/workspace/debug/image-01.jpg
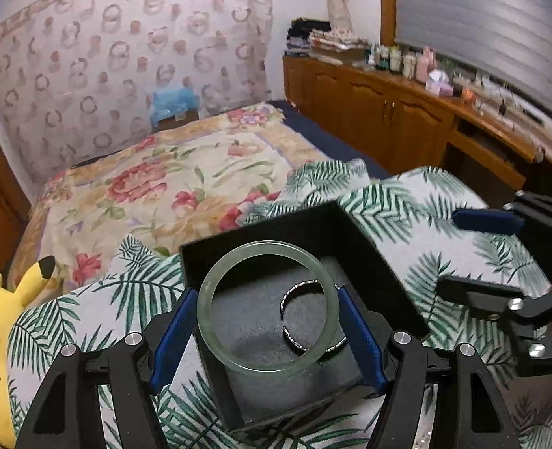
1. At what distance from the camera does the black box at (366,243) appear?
approximately 0.17 m
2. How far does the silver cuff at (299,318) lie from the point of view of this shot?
approximately 0.17 m
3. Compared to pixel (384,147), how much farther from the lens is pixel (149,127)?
approximately 0.30 m
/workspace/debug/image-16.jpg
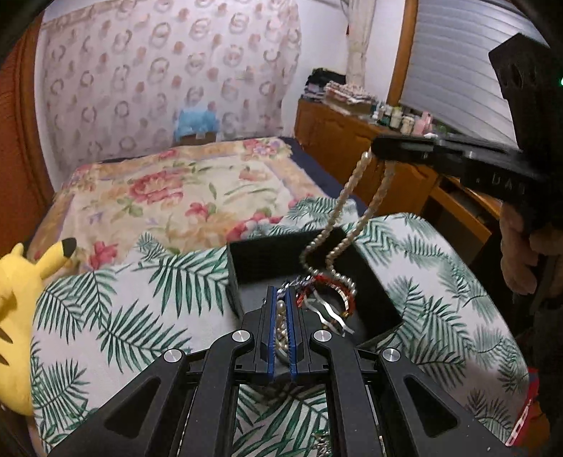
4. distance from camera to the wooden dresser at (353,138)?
approximately 1.48 m
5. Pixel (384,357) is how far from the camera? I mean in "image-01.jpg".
approximately 0.07 m
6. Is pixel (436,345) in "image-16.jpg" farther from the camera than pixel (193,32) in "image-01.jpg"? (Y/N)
N
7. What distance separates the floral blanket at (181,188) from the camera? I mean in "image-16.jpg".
approximately 0.87 m
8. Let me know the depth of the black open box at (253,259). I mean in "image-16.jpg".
approximately 0.22 m
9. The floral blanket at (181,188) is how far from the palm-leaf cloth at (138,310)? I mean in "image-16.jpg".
approximately 0.78 m
